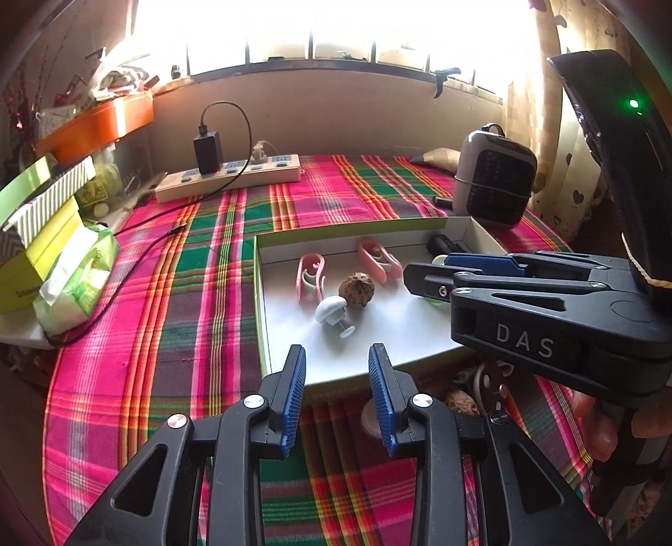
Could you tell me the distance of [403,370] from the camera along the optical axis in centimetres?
14.5

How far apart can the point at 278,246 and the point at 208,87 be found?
47.8cm

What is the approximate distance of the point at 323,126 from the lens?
505 millimetres

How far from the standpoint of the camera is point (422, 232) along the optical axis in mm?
264

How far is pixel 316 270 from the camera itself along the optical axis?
0.223 m

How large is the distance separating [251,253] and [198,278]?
6.1 cm

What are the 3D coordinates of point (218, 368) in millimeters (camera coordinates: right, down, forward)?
(-86, 60, 168)

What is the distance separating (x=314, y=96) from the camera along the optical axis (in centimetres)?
45.5

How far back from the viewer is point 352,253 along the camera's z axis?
258 mm

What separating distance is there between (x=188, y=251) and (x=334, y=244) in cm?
16.6

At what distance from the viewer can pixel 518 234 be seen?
1.061 ft

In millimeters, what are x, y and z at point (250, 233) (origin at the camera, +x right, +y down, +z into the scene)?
(-97, -60, 283)

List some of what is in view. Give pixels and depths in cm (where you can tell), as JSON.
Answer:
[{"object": "white knob", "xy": [332, 311], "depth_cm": 18.3}, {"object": "tissue pack", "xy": [80, 277]}, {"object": "walnut", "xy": [356, 290], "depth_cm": 19.2}]

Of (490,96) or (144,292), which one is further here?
(490,96)

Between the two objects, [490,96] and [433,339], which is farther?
[490,96]

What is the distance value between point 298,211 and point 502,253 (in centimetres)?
24.6

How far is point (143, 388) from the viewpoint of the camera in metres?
0.147

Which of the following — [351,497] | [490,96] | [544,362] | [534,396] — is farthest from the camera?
[490,96]
